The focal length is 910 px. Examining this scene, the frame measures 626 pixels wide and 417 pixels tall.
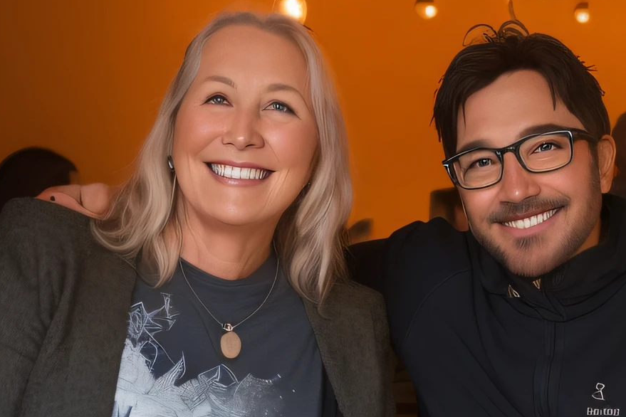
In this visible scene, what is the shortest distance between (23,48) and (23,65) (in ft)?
0.25

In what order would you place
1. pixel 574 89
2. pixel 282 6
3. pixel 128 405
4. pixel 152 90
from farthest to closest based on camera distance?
1. pixel 152 90
2. pixel 282 6
3. pixel 574 89
4. pixel 128 405

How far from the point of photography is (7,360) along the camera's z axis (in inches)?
50.6

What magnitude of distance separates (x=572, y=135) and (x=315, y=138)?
1.49ft

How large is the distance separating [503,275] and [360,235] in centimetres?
283

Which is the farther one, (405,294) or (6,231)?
(405,294)

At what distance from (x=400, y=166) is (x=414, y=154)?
10 cm

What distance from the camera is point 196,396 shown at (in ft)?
4.53

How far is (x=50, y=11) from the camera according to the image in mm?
4188

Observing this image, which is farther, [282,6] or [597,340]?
[282,6]

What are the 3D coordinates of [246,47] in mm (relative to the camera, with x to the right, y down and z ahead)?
(-110, -269, 1545)

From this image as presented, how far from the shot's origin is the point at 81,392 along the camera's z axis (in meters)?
1.32

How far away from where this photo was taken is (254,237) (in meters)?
1.57

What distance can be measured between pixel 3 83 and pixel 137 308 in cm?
298

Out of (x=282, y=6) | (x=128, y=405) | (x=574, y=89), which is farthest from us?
(x=282, y=6)

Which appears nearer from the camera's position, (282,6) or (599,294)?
(599,294)

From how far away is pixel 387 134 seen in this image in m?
4.59

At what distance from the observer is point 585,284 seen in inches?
60.6

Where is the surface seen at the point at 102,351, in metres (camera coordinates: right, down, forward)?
(-0.31, 0.21, 1.35)

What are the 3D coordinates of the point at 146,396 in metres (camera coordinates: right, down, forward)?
(-0.25, 0.28, 1.36)

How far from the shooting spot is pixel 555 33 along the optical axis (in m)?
4.65

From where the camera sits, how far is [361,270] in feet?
5.99

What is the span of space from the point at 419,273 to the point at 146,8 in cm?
299
